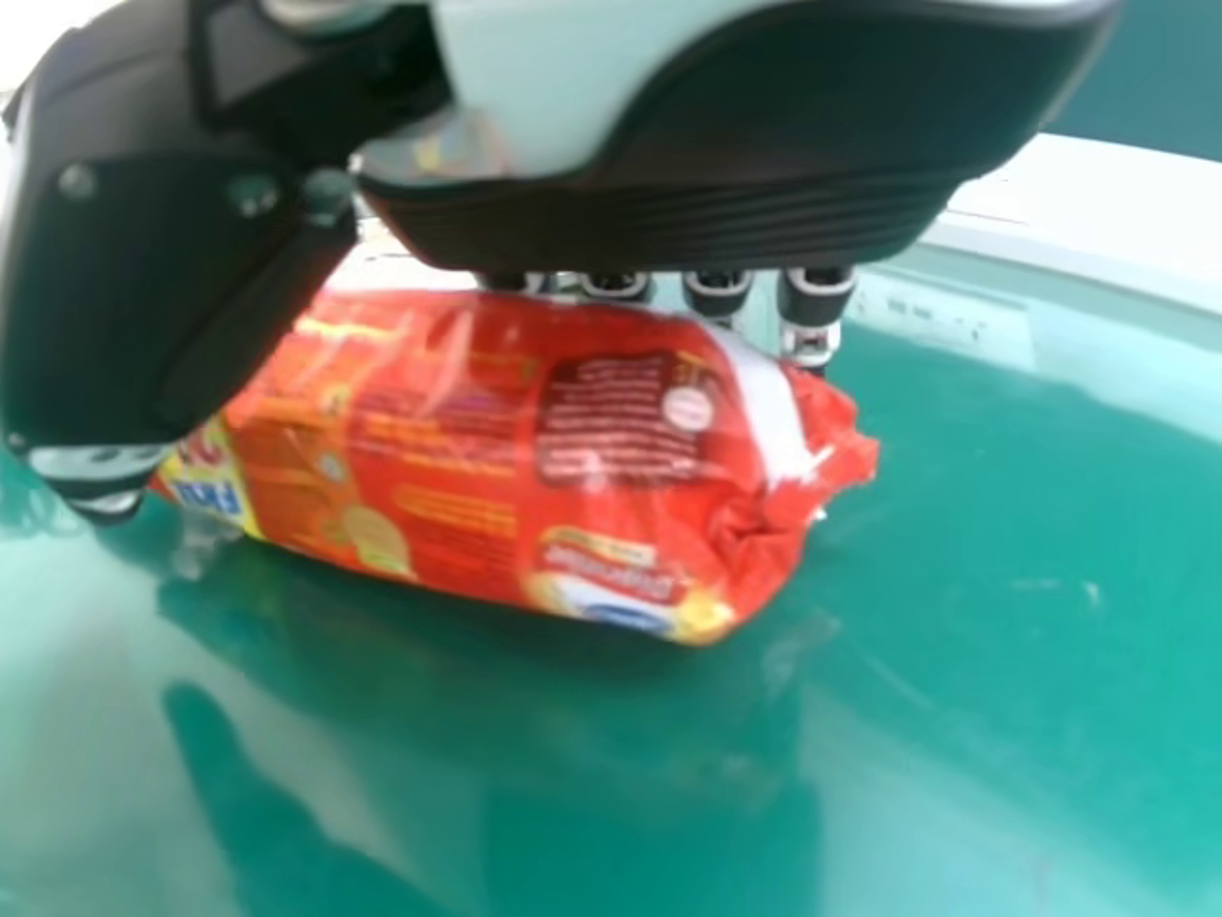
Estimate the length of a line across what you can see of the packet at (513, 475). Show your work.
True size ≈ 5.5 cm
Edge pixels: (486, 601), (551, 300)
Size in the image = √((551 - 486)² + (601 - 300)²) = 308 px
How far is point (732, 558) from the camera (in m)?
0.111
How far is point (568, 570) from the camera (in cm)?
11.4
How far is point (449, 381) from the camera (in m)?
0.120
